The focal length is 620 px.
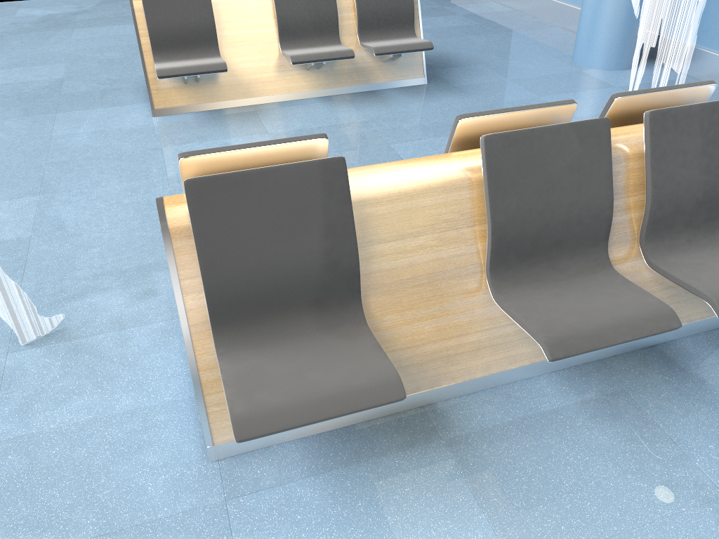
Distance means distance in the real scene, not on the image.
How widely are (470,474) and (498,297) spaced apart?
597mm

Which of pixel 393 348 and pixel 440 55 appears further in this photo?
pixel 440 55

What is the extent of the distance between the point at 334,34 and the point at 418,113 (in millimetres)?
976

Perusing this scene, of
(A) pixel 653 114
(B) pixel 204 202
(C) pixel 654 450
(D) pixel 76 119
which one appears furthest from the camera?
(D) pixel 76 119

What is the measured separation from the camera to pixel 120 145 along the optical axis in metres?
4.31

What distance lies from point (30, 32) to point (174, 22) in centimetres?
352

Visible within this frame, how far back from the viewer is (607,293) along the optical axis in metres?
2.15

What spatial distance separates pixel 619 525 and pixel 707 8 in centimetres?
489

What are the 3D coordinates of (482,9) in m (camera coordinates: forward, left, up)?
(7.77, -1.53, 3.24)

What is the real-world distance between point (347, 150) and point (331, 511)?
9.04 ft

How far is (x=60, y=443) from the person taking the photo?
2.14 meters

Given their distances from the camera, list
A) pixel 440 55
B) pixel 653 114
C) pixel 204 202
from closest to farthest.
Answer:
pixel 204 202
pixel 653 114
pixel 440 55

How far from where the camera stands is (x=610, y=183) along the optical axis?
2.21m

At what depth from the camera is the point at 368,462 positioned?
206cm

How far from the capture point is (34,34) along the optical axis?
275 inches

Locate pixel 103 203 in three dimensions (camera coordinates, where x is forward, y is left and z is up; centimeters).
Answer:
(360, 148, 38)

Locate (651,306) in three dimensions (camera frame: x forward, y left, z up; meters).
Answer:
(2.06, -0.97, -0.12)

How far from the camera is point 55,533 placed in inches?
73.0

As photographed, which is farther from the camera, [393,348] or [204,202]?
[393,348]

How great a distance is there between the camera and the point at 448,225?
7.01ft

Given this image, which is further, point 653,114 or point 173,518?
point 653,114

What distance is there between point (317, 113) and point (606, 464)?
3495 millimetres

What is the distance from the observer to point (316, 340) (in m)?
1.98
